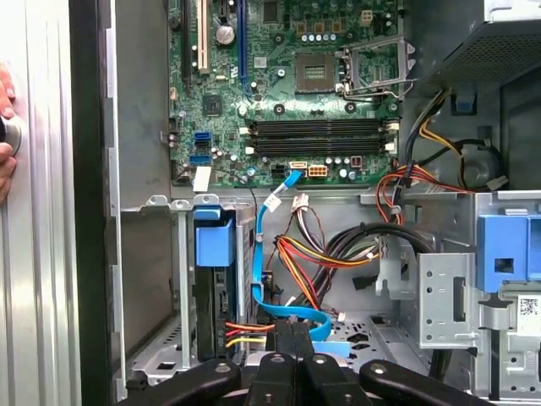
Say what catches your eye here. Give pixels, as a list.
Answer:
- blue cable (258, 256)

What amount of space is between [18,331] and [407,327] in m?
0.451

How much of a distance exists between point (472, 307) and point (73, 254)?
1.343 ft

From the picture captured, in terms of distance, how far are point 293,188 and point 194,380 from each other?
0.282m

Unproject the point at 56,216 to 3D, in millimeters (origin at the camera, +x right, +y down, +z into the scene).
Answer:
(-257, 11, 396)

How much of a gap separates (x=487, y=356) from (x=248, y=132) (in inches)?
10.56

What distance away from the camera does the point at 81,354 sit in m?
0.213

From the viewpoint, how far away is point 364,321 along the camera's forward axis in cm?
36.3

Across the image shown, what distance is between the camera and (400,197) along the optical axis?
328mm

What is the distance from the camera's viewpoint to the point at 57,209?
0.396 m

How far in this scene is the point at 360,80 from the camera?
1.137 ft

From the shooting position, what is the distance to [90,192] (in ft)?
0.690

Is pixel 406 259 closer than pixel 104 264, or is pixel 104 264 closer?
pixel 104 264

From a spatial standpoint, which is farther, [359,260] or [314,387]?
[359,260]

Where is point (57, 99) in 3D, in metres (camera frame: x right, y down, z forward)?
(-0.252, -0.128, 0.392)

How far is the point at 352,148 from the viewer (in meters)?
0.345

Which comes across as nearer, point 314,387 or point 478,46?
point 314,387

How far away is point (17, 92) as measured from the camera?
1.292ft
